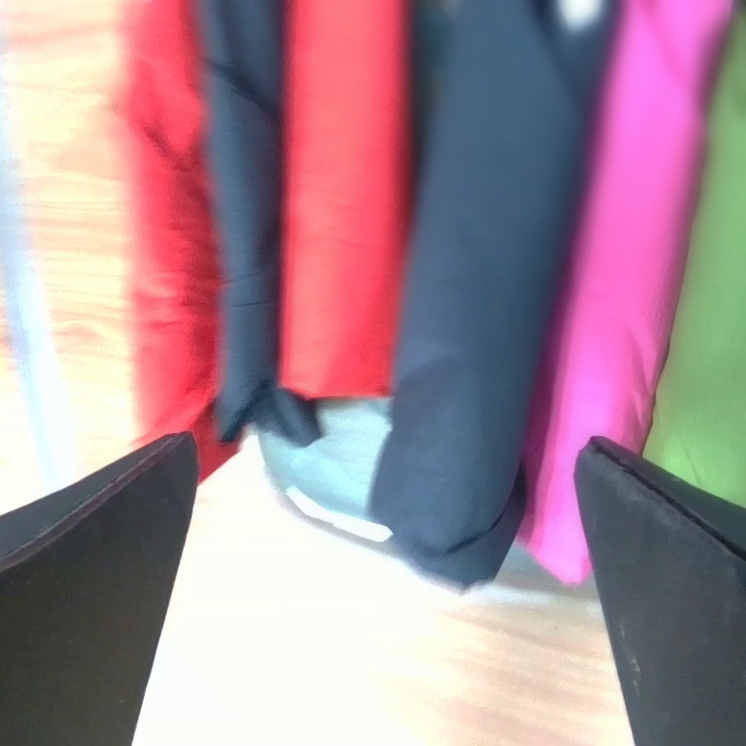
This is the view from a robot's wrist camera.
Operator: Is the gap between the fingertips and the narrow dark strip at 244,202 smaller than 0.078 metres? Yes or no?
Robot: No
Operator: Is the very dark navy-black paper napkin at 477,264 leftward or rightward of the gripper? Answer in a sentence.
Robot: I'd say right.
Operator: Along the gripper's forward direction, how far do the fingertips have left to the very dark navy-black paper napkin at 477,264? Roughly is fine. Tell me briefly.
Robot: Looks like 0.05 metres.
